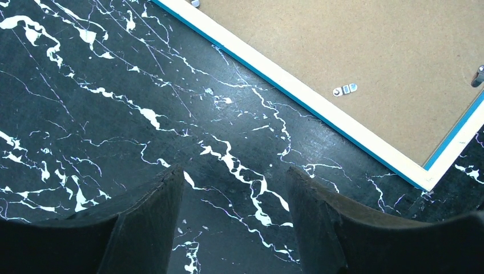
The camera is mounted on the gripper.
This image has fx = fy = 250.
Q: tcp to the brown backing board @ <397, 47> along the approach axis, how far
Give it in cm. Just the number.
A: 14.2
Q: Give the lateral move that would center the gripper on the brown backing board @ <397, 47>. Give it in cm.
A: 16.0 right
